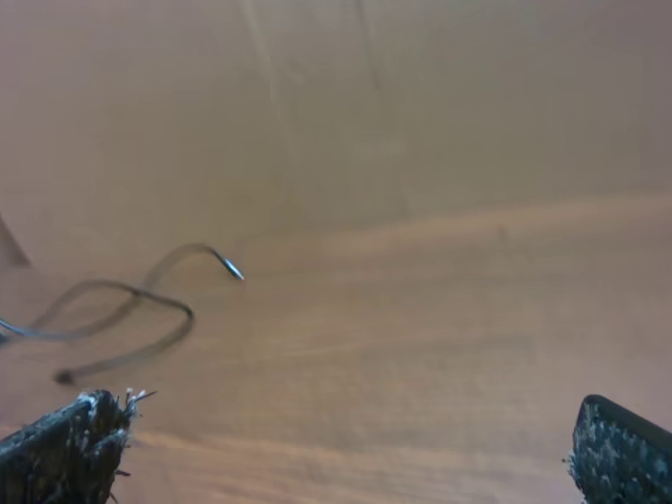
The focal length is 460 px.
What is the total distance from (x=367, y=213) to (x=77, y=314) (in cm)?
44.2

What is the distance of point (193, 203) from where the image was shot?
738 millimetres

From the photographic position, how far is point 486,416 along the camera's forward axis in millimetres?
305

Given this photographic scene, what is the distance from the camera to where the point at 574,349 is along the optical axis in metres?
0.33

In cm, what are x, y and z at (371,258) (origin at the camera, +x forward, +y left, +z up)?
(55.7, -4.4, -0.8)

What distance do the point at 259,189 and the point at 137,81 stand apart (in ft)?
0.75

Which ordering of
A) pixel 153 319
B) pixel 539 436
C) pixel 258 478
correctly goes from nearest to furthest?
1. pixel 539 436
2. pixel 258 478
3. pixel 153 319

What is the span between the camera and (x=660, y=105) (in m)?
0.47

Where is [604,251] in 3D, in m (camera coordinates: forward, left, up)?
(0.432, -0.263, 0.001)

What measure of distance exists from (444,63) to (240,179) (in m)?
0.34

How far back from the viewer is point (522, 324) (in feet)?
1.23

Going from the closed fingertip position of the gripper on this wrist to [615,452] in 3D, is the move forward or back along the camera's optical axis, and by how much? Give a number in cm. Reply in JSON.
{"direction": "back", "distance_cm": 1.7}

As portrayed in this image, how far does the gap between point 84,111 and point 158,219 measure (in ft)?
0.65

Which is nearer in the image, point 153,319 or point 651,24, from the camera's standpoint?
point 651,24

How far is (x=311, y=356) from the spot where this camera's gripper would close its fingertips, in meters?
0.33

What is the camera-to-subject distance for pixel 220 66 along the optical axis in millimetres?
608

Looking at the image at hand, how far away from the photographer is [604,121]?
49.1 centimetres

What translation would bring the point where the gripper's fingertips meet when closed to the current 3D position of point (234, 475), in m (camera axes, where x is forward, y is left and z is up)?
(0.231, 0.076, -0.124)

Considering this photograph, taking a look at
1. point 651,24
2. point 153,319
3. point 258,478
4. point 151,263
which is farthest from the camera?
point 151,263

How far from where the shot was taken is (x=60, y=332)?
2.054ft

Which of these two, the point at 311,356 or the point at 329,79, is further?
the point at 329,79

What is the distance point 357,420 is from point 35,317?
597mm

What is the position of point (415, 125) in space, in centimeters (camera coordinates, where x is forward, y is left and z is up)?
(56.2, -9.9, 15.8)

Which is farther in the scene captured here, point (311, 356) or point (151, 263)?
point (151, 263)

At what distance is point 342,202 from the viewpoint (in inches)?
25.52

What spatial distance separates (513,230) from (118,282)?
599 millimetres

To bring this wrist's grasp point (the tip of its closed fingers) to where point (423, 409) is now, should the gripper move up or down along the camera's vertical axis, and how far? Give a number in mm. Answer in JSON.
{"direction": "down", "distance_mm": 80}
